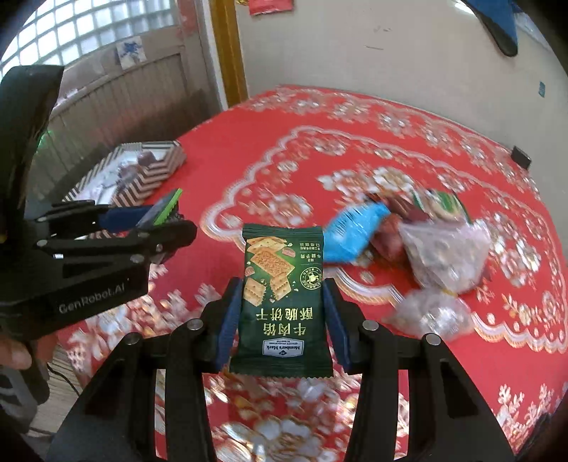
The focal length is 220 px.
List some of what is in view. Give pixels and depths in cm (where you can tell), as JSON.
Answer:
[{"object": "box", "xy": [160, 167], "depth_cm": 27.7}, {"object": "blue packet", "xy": [355, 231], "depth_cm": 17.8}, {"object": "dark green cracker packet", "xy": [280, 295], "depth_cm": 11.5}, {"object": "smaller clear bag", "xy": [430, 316]}]

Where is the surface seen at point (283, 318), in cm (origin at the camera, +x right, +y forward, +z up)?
(0.1, 10.8, -4.5)

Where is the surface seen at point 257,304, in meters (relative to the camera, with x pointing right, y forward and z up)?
(-0.013, 0.112, -0.038)

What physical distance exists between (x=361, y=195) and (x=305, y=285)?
16.5cm

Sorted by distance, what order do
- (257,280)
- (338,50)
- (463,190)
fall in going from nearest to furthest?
(257,280)
(463,190)
(338,50)

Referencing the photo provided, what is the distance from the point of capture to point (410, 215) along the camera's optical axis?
0.569ft

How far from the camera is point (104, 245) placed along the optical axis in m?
0.079

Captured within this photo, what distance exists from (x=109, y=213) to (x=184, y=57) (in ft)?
2.115

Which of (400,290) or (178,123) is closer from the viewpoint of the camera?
(400,290)

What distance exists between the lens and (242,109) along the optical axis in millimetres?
464

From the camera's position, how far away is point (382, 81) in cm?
47.2

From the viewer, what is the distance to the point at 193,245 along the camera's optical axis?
21.4 cm

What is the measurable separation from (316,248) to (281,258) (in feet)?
0.073

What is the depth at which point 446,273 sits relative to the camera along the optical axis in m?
0.126

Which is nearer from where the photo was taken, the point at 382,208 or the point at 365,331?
the point at 365,331

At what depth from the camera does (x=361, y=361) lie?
0.204 ft

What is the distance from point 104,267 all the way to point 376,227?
19.8cm

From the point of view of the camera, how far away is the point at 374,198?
221 millimetres
